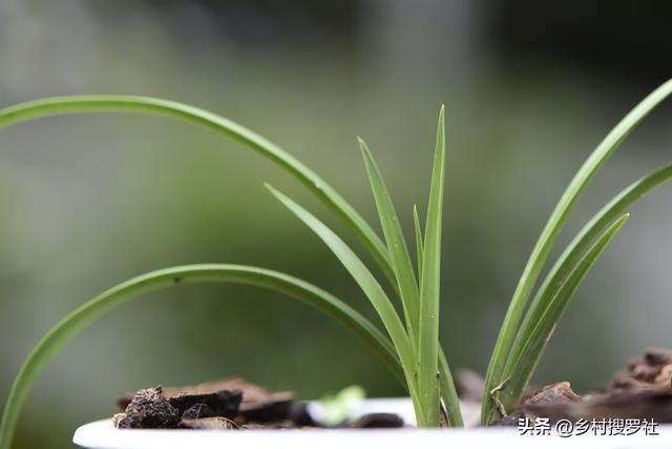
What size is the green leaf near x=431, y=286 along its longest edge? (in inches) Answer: 3 inches
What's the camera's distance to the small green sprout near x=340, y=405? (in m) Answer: 0.40 meters
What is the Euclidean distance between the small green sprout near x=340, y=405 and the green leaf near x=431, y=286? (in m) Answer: 0.13 meters
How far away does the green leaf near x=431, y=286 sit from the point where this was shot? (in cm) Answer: 28 centimeters
